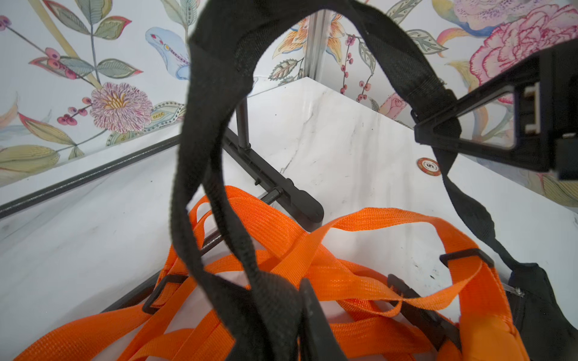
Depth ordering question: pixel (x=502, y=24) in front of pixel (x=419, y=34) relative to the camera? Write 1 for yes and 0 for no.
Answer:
1
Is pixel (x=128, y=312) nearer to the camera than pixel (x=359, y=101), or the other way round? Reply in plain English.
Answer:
Pixel (x=128, y=312) is closer to the camera.
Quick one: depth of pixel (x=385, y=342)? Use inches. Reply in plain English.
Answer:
The depth is 6.8 in.
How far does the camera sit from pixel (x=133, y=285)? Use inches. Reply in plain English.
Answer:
Somewhere near 7.9 in.
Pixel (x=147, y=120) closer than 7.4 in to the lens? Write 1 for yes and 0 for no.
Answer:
0
